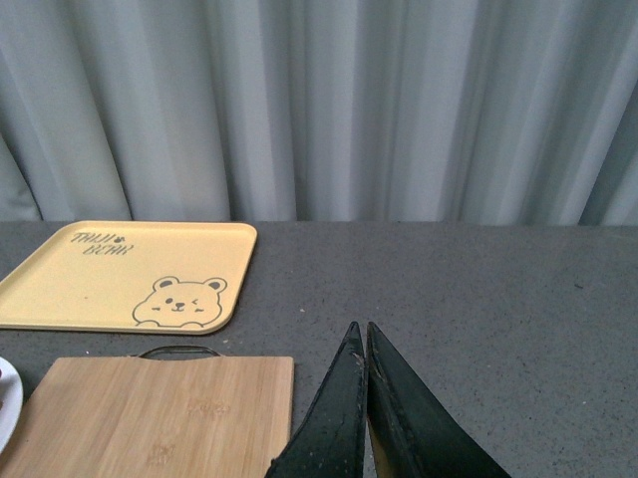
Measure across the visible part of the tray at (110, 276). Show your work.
True size ~ 31.3 cm
Edge pixels: (9, 275), (242, 279)
Apparent size = sqrt((242 - 9)**2 + (279 - 275)**2) = 233 px
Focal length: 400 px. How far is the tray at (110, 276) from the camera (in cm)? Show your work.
Depth = focal length * true size / apparent size = 400 * 31.3 / 233 = 53.7 cm
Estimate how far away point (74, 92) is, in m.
0.54
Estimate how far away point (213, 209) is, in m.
0.65
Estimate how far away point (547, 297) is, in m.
0.49
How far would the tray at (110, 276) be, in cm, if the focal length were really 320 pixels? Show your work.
Depth = focal length * true size / apparent size = 320 * 31.3 / 233 = 43.0 cm
